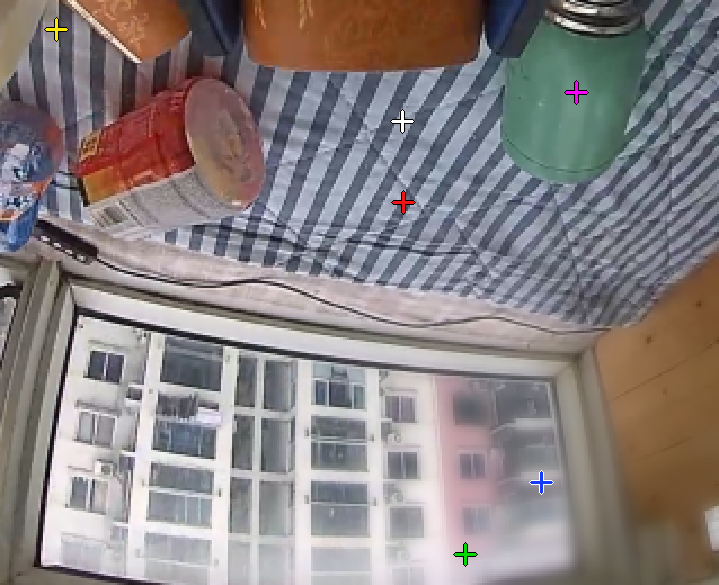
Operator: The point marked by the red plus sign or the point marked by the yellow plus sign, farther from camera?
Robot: the point marked by the red plus sign
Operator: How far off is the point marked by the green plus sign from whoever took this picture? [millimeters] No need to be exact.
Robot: 613 millimetres
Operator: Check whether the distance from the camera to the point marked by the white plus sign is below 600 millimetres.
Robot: yes
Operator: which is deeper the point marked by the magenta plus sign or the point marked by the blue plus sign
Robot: the point marked by the blue plus sign
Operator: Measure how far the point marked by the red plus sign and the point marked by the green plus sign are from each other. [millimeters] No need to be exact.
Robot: 436 millimetres
